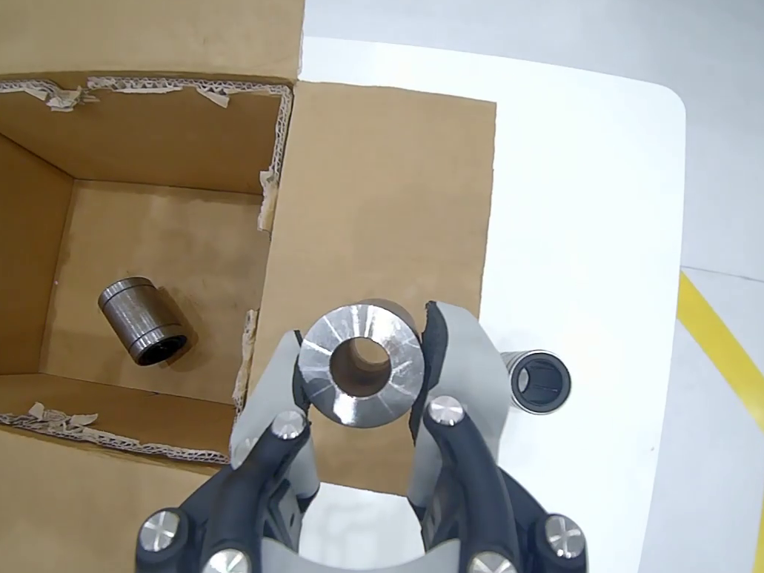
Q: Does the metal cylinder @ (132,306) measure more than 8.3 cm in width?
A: no
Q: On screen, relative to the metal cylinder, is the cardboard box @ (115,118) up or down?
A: up
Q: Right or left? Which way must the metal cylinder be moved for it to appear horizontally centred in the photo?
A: right
